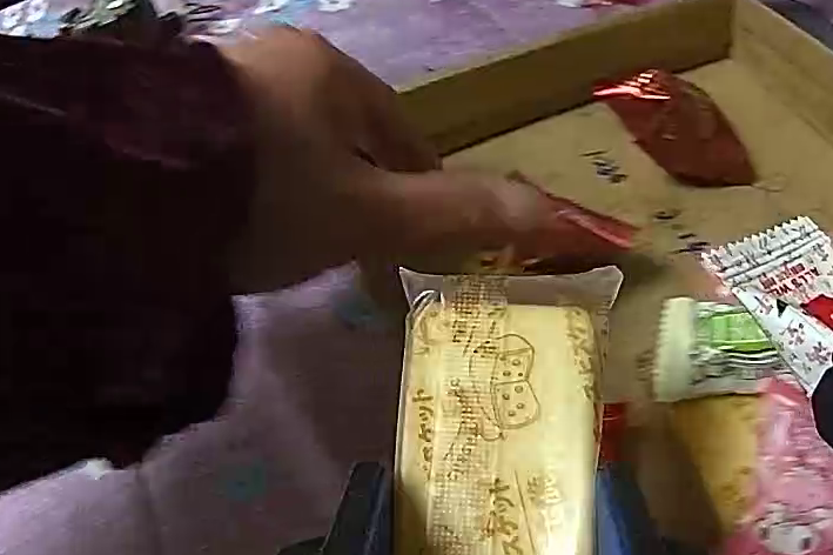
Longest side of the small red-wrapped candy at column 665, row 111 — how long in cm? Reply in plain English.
Roughly 5.9 centimetres at its longest.
